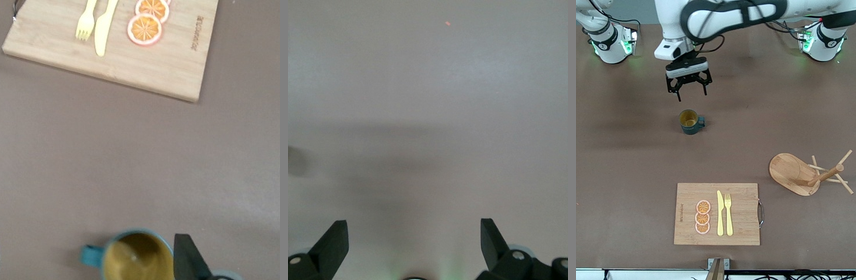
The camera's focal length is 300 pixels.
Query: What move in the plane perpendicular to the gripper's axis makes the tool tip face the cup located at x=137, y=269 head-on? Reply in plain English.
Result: For a straight-on approach to the cup located at x=137, y=269, shift the end effector 5.3 centimeters to the right and 12.6 centimeters down.
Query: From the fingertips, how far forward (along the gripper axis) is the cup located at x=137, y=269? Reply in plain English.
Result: The forward distance from the fingertips along the gripper's axis to the cup located at x=137, y=269 is 20.8 centimeters.
